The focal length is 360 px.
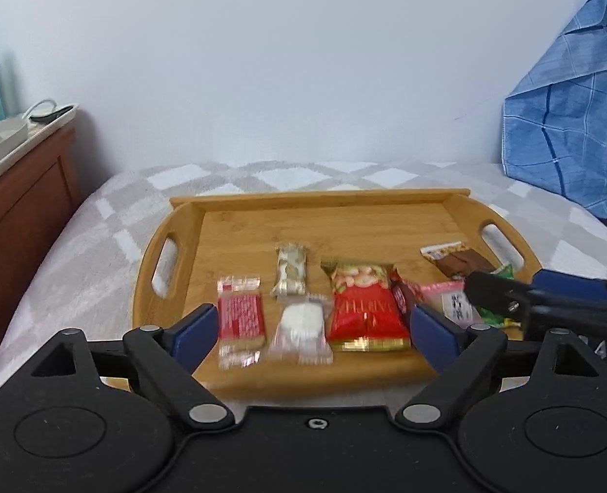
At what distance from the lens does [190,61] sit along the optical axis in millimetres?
522

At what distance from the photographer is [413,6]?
49.4 centimetres

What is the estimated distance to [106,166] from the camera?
1.997 feet

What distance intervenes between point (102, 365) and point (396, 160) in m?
0.621

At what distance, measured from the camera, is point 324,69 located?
0.554 meters

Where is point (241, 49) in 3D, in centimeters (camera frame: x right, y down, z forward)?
(-10.3, -31.4, 52.1)

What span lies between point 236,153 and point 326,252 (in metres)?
0.343

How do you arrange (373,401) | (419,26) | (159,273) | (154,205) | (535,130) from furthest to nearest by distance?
(535,130) > (419,26) > (154,205) > (159,273) > (373,401)

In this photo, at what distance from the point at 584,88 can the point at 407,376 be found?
71.5 centimetres

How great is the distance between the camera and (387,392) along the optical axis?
24.6 cm

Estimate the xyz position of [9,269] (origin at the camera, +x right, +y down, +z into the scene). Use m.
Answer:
(-0.361, 0.036, 0.340)

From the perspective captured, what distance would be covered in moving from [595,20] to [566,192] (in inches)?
14.71

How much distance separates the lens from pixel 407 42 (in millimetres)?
534

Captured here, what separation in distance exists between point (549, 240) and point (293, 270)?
1.139 ft

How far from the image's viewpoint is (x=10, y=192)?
0.336 meters

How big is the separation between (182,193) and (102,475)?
1.590 ft

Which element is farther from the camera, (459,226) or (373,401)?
(459,226)

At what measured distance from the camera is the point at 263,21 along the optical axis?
496 mm

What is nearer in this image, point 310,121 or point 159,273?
point 159,273

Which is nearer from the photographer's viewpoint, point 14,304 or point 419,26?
point 14,304

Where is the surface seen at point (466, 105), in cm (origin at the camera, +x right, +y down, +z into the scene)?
(30.9, -26.5, 60.8)

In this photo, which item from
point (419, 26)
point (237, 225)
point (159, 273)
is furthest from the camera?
point (419, 26)

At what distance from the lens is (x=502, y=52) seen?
1.787 feet
